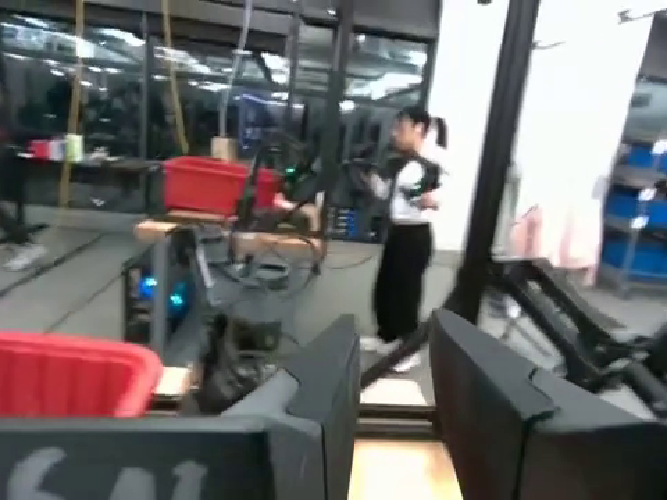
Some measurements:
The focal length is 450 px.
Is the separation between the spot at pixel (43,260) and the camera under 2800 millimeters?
No.
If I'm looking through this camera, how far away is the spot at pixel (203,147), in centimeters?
About 414.6 centimeters.
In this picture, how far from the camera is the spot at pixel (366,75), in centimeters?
Roughly 399.4 centimeters.
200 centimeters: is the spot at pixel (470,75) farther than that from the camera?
Yes.
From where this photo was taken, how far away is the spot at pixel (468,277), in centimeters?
66.9 centimeters, roughly.
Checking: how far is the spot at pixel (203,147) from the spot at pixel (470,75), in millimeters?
roughly 2396 millimeters
